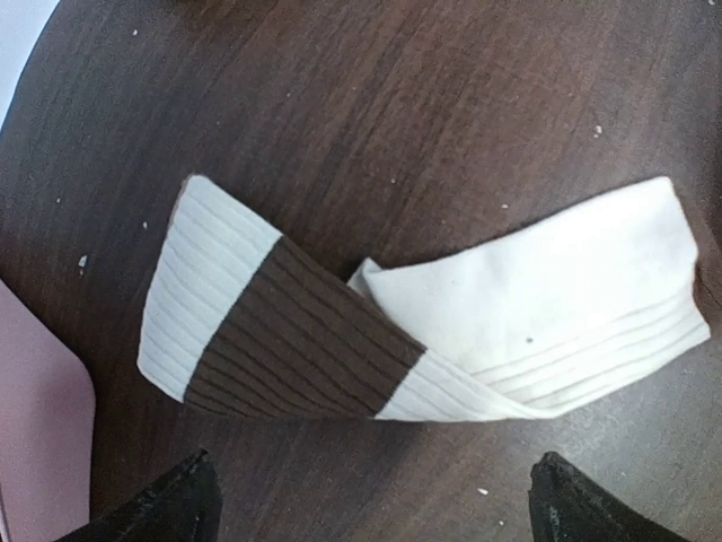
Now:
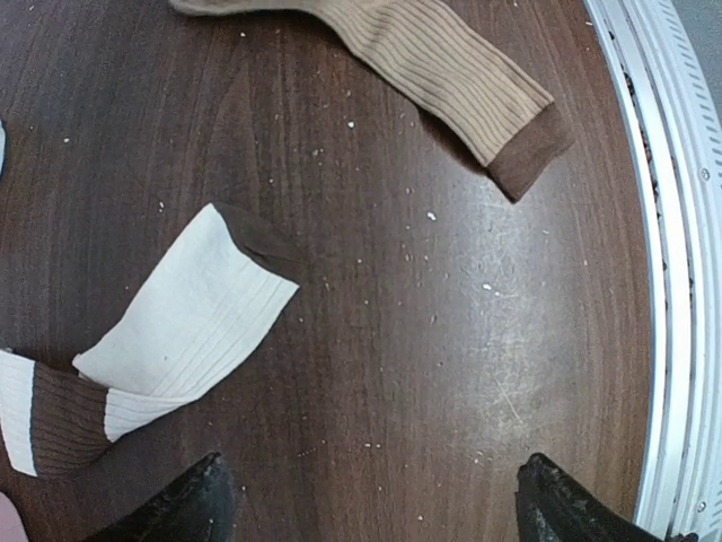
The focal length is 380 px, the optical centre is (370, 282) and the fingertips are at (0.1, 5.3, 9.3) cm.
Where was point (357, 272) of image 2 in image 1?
out of view
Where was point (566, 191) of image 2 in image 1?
out of view
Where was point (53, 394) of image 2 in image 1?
[297, 305]
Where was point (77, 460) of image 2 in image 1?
[277, 412]
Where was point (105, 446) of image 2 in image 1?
[341, 418]
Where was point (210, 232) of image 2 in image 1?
[662, 217]
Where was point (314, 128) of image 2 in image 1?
out of view
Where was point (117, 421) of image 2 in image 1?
[418, 404]
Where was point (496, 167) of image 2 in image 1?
out of view
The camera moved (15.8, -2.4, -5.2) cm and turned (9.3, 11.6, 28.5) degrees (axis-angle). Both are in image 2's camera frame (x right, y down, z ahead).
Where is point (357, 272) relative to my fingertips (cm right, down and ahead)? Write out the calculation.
Same point in image 1: out of view, so can't triangulate
Depth: about 20.6 cm
Right of the camera = (x - centre x) * depth / focal length = (357 - 370) * 20.6 / 380 = -0.7 cm
Down from the camera = (y - centre y) * depth / focal length = (272 - 282) * 20.6 / 380 = -0.5 cm
From the fingertips = (right, down, depth) - fingertips = (-0.7, -0.5, 20.6) - (0.1, 5.3, 9.3) = (-0.8, -5.8, 11.3) cm
Between the fingers? no
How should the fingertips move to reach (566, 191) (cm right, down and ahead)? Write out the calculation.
Same point in image 1: out of view, so can't triangulate
Depth: about 21.5 cm
Right of the camera: about 12.5 cm
Down from the camera: about -5.8 cm
From the fingertips = (right, down, depth) - fingertips = (12.5, -5.8, 21.5) - (0.1, 5.3, 9.3) = (12.4, -11.1, 12.2) cm
Between the fingers? no
